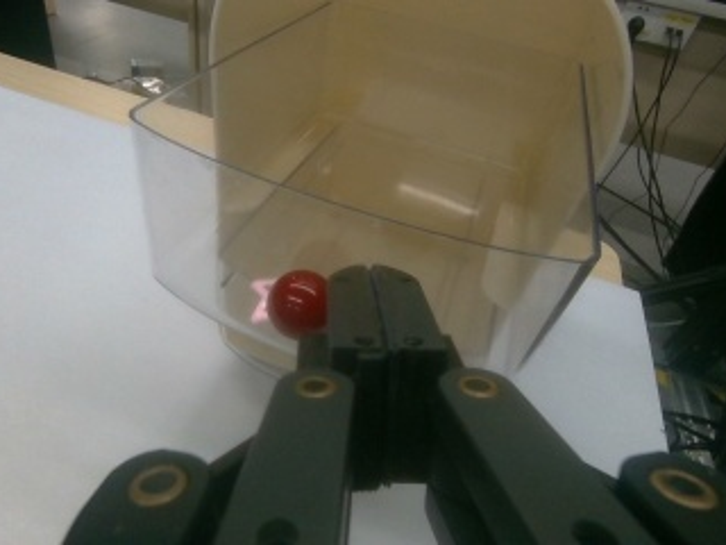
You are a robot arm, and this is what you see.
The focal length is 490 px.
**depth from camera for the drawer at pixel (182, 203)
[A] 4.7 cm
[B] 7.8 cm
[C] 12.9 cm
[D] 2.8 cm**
C

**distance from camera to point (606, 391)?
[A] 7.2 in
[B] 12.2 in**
B

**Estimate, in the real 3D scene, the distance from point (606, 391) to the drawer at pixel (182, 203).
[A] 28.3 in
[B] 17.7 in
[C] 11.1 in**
C

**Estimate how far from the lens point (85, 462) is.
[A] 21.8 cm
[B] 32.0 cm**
A

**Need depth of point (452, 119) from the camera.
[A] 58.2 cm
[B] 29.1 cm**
B

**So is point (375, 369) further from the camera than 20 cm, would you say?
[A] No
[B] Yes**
A

